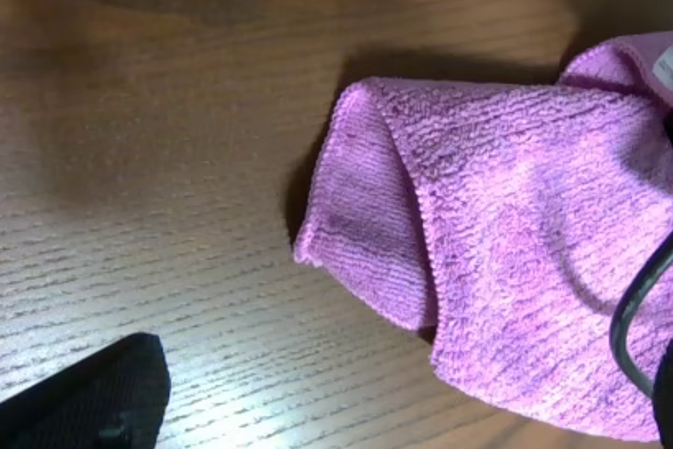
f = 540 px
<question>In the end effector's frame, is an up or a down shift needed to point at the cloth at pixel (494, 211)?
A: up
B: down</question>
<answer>B</answer>
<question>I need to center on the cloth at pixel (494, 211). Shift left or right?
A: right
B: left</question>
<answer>A</answer>
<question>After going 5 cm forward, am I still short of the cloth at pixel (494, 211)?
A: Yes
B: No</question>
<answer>A</answer>
